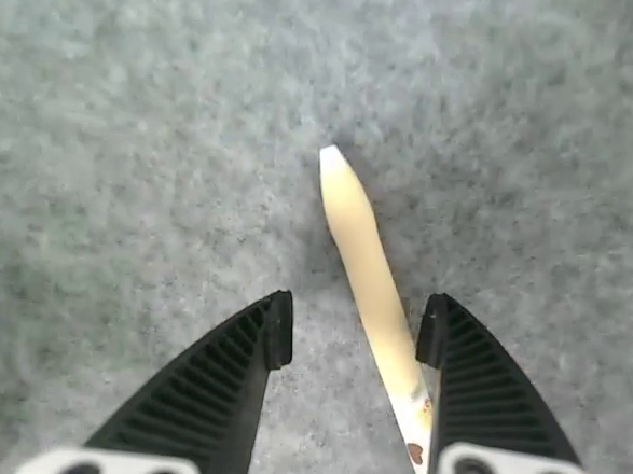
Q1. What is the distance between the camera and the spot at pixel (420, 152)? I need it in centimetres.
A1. About 12.0 centimetres.

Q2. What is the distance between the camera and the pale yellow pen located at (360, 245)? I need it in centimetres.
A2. About 12.4 centimetres.

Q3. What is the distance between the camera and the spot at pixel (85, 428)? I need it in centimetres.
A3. About 14.7 centimetres.

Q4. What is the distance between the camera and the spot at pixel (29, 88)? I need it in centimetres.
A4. About 11.7 centimetres.

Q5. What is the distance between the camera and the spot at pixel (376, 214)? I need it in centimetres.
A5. About 12.6 centimetres.

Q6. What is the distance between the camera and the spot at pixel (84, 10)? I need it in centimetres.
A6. About 11.1 centimetres.

